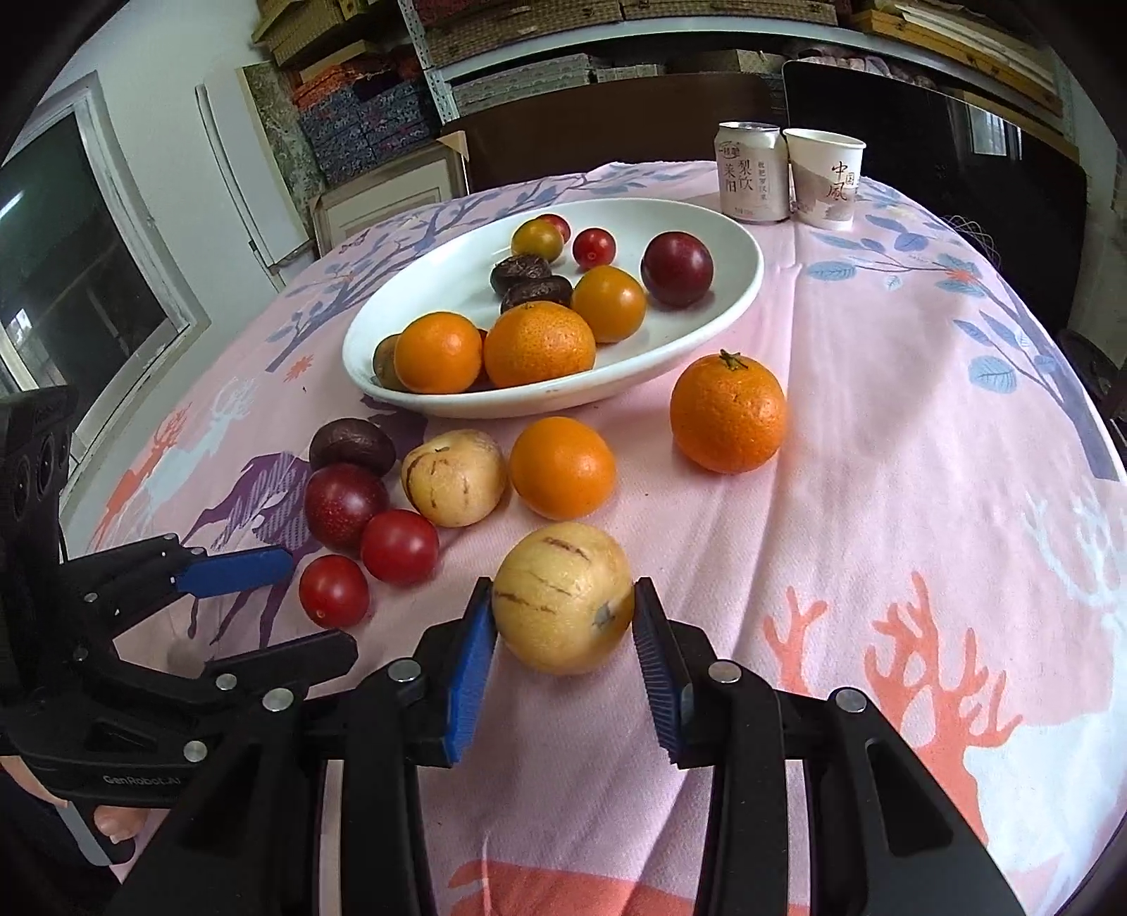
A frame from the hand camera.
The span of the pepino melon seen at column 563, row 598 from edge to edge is 36 mm.
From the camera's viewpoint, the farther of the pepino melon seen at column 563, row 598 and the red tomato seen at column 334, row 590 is the red tomato.
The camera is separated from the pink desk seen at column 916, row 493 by 125 mm.
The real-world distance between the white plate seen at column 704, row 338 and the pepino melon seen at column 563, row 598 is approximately 116 mm.
